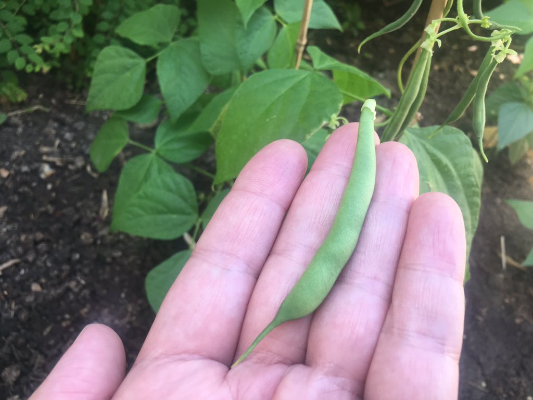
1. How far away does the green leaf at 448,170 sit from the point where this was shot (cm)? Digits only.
31.5
